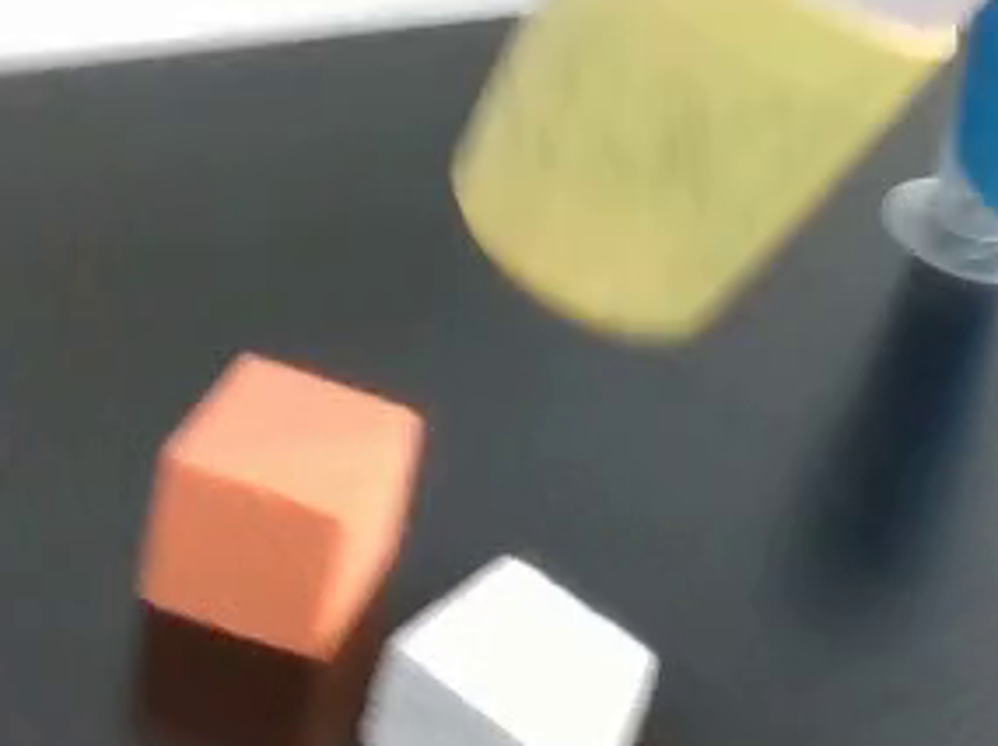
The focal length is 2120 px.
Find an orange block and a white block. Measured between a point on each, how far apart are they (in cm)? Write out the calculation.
Orange block: pixel (285, 474), depth ≈ 39.4 cm
White block: pixel (509, 698), depth ≈ 37.0 cm
Offset across the image ≈ 5.7 cm
Depth offset = 39.4 - 37.0 = 2.4 cm
Total distance = √(offset across the image² + depth offset²) = √(5.7² + 2.4²) = 6.2 cm
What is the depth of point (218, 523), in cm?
39.5
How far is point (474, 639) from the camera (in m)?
0.38
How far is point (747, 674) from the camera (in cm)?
43.2
